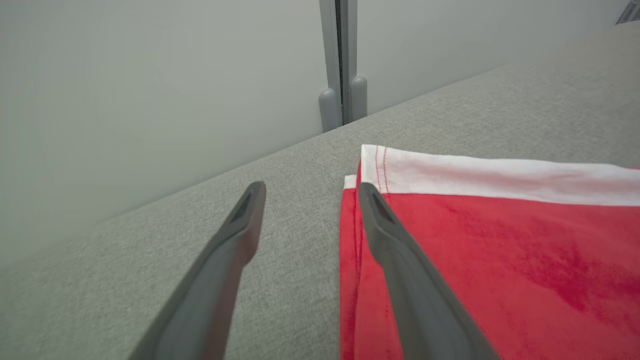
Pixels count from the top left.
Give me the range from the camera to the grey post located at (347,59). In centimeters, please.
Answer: 46.0 cm from the camera.
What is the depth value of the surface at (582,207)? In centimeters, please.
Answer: Somewhere near 14.5 cm.
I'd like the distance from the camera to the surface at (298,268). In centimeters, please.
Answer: Roughly 14.8 cm.
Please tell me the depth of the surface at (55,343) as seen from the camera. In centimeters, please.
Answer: 14.2 cm from the camera.
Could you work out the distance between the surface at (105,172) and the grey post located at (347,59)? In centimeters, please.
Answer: I get 48.7 cm.
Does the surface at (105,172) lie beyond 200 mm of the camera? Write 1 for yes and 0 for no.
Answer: 1
